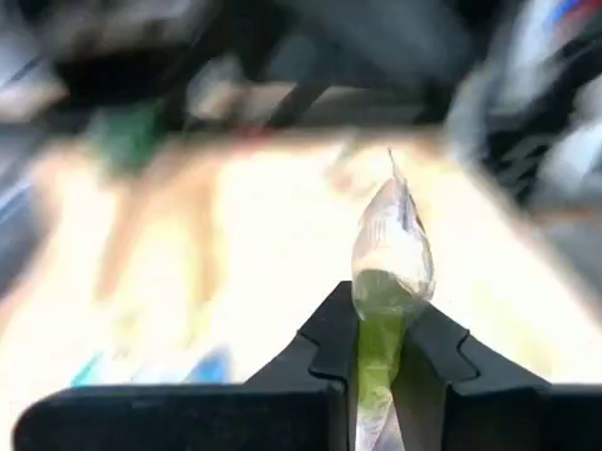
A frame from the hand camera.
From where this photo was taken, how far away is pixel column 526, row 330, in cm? 31.0 cm.
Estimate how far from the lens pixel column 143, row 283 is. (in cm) 34.3 cm.
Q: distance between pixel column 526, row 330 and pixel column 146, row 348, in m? 0.288 m.
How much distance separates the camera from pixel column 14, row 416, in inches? 9.9 in.
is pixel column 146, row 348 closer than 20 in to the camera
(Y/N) Y.
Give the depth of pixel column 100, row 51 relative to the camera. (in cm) 13.6 cm.
